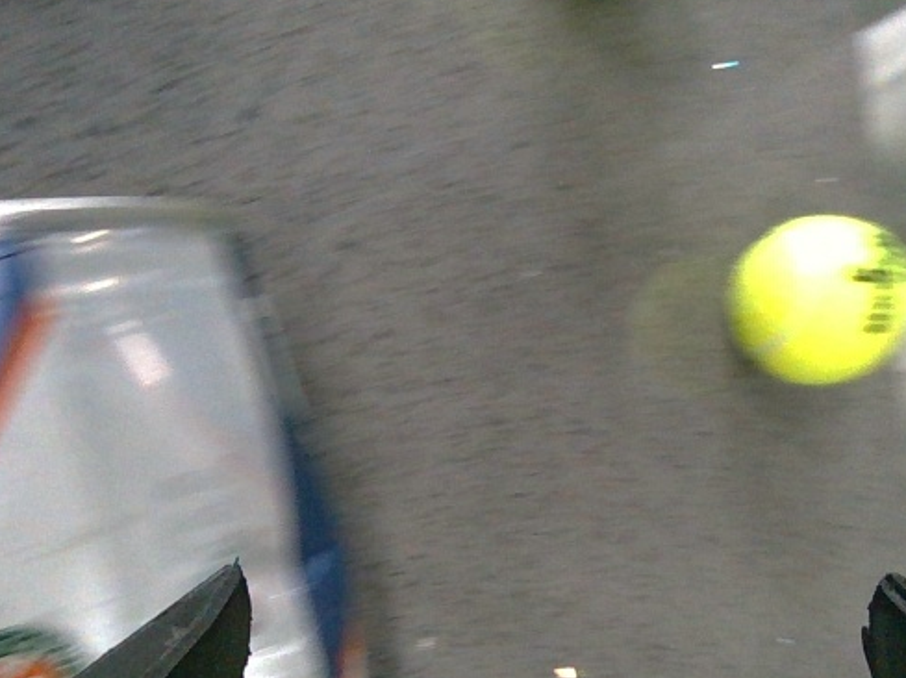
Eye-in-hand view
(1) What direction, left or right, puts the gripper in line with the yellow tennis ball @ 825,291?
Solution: Right.
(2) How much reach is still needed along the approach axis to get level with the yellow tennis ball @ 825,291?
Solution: Roughly 7.5in.
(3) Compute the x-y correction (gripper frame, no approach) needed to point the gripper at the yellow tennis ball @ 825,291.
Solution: Right by 4.7in and down by 1.0in.
